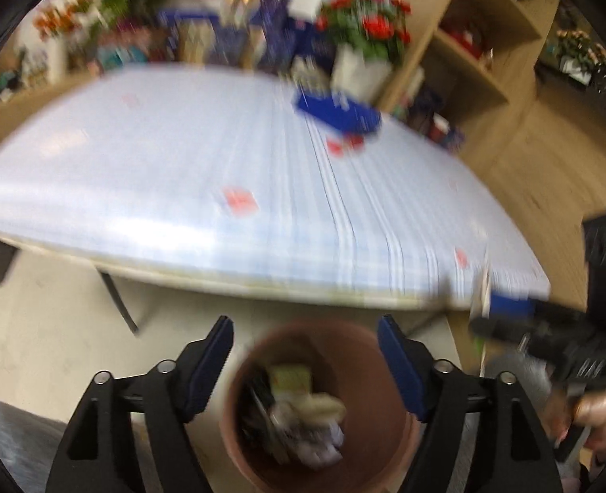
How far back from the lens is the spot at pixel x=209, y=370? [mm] The spot at pixel x=209, y=370 has a depth from the camera of 81 mm.
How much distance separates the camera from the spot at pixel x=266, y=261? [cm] Seen from the camera, the spot at pixel x=266, y=261 lies at a depth of 17.2 cm.
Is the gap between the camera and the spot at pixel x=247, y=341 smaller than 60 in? yes
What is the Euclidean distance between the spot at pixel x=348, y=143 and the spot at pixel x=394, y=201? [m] The direct distance between the spot at pixel x=348, y=143 and the spot at pixel x=394, y=201 works out to 0.134 m.
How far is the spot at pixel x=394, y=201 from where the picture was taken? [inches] The distance between the lens and the spot at pixel x=394, y=201 is 10.7 in.
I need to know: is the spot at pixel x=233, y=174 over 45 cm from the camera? no
